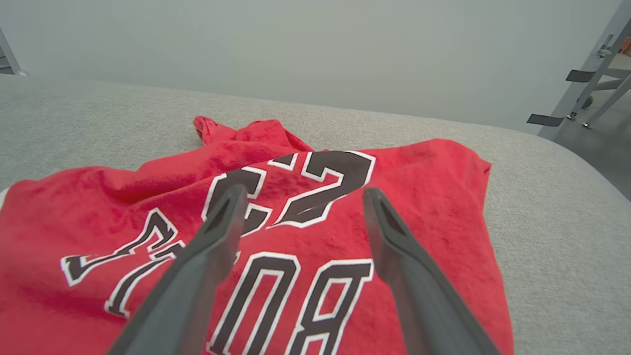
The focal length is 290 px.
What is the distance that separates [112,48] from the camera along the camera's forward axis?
56.7 centimetres

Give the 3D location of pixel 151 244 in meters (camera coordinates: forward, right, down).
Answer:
(0.175, -0.101, 0.042)

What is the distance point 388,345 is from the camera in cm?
13.8

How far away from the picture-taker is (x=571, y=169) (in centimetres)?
32.7

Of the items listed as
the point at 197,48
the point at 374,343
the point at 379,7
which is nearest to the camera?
the point at 374,343

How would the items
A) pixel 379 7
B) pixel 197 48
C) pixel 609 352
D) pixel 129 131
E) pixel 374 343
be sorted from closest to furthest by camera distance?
pixel 374 343
pixel 609 352
pixel 129 131
pixel 379 7
pixel 197 48

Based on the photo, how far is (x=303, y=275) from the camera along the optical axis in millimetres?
141

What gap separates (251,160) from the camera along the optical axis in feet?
0.624

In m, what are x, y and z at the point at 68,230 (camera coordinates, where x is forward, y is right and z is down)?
(0.167, -0.152, 0.033)

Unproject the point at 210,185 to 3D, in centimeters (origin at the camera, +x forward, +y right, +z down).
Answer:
(17.7, -6.5, 0.5)

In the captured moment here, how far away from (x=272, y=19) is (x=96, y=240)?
0.472 meters

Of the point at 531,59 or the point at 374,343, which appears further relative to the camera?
the point at 531,59

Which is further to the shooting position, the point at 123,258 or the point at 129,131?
the point at 129,131

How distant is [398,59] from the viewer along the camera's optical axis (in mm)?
540

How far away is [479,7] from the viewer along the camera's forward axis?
1.558 ft

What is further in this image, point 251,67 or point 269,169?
point 251,67

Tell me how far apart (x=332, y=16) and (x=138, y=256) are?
491mm

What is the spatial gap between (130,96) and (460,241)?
1.223ft

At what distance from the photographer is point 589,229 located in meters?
0.249

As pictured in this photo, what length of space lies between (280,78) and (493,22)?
1.253 feet

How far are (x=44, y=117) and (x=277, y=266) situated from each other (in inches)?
12.18

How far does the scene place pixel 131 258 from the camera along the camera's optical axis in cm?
14.9

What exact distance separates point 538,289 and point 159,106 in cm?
37.4
